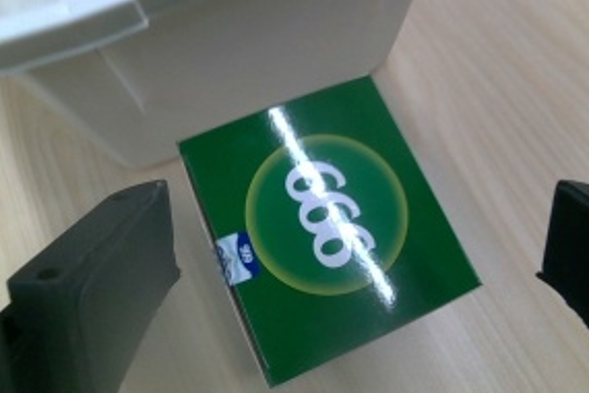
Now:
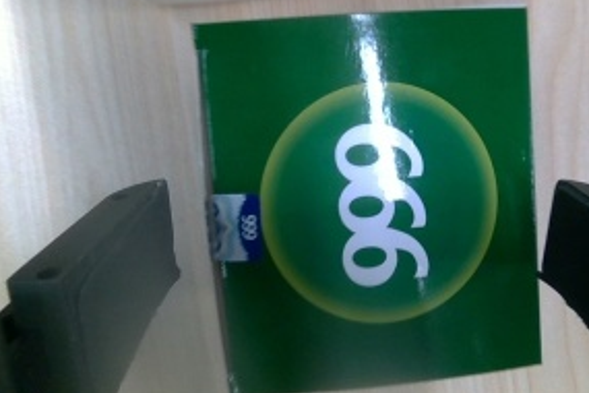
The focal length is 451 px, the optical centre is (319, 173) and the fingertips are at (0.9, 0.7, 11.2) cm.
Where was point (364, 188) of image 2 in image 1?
[312, 203]
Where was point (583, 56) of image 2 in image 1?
[451, 109]
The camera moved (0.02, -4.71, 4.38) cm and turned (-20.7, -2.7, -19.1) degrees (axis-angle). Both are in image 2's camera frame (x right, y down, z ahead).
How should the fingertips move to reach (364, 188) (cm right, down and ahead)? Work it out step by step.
Match in image 1: (312, 203)
Lens distortion: small
With the camera's turn undone = (312, 203) rotated by (20.7, 2.7, 19.1) degrees = (351, 39)
Shift in y = 39 − 188 = -149 px
Pixels from centre = 39 − 173 = -134 px
Depth = (focal length × move down − pixels from centre × move ahead) / shift = (451 × (-4.71) − (-134) × 4.38) / (-149) = (-2124.21 − (-586.92)) / (-149) = -1537.29 / (-149) = 10.3 cm
Right of the camera = (x − centre x) × depth / focal length = (364 − 319) × 10.3 / 451 = 1.0 cm
Down from the camera = (y − centre y) × depth / focal length = (188 − 173) × 10.3 / 451 = 0.3 cm
Offset = (right, down, depth) − fingertips = (1.0, 0.3, 10.3) − (0.9, 0.7, 11.2) = (0.1, -0.4, -0.9) cm
Between the fingers? yes
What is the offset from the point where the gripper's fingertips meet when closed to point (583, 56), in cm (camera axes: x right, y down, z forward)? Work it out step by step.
Match in image 1: (451, 109)
Lens distortion: small
With the camera's turn undone = (451, 109) rotated by (20.7, 2.7, 19.1) degrees = (535, -14)
Shift in y = -14 − 56 = -70 px
Pixels from centre = -14 − 173 = -187 px
Depth = (focal length × move down − pixels from centre × move ahead) / shift = (451 × (-4.71) − (-187) × 4.38) / (-70) = (-2124.21 − (-819.06)) / (-70) = -1305.15 / (-70) = 18.6 cm
Right of the camera = (x − centre x) × depth / focal length = (583 − 319) × 18.6 / 451 = 10.9 cm
Down from the camera = (y − centre y) × depth / focal length = (56 − 173) × 18.6 / 451 = -4.8 cm
Offset = (right, down, depth) − fingertips = (10.9, -4.8, 18.6) − (0.9, 0.7, 11.2) = (10.0, -5.5, 7.4) cm
Between the fingers? no
